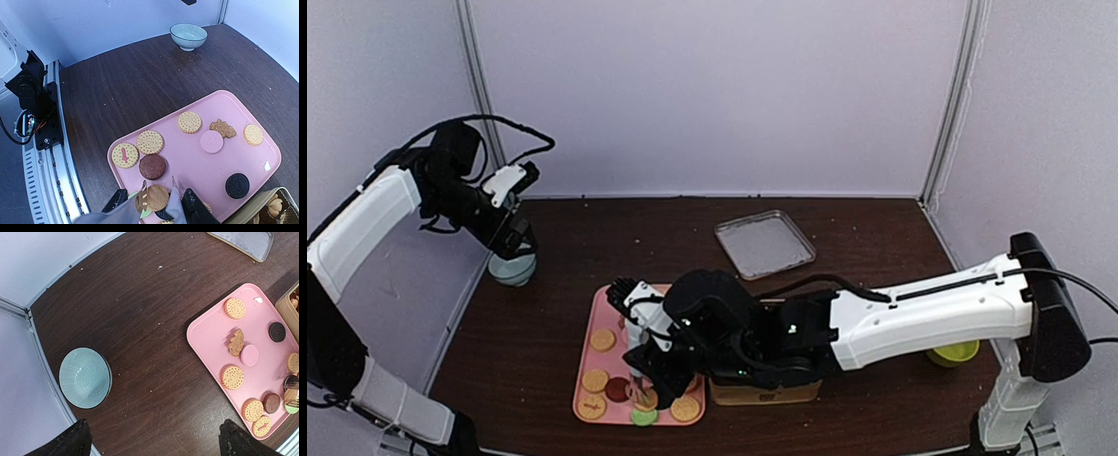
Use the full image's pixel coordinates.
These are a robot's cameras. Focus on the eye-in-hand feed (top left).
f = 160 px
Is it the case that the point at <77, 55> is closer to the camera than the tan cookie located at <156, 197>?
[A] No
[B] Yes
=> [A]
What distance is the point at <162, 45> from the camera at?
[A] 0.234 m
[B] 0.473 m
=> [B]
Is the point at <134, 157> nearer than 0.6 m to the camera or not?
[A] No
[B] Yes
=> [B]
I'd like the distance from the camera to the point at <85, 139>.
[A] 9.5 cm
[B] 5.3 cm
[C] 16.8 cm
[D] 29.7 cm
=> [D]
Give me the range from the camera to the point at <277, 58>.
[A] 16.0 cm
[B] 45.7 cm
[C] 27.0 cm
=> [B]
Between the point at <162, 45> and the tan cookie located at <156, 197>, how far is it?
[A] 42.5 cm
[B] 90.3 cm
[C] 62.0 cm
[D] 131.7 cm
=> [A]
